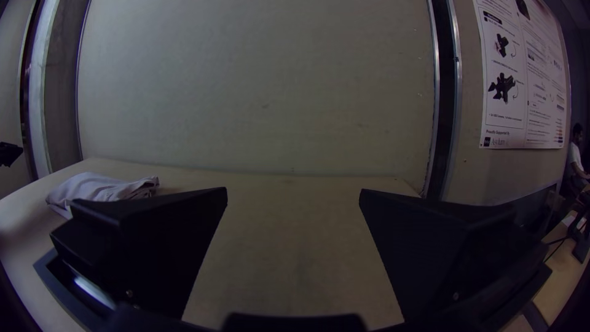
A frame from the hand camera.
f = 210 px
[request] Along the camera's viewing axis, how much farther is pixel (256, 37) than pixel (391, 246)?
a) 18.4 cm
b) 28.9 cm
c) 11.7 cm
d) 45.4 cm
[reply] d) 45.4 cm
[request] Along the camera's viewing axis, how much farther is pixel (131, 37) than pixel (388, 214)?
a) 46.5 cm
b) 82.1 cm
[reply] a) 46.5 cm
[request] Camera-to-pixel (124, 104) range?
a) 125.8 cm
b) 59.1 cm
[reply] b) 59.1 cm
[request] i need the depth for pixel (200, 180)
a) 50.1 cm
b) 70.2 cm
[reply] a) 50.1 cm
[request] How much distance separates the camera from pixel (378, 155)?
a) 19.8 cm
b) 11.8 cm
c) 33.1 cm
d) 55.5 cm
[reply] d) 55.5 cm
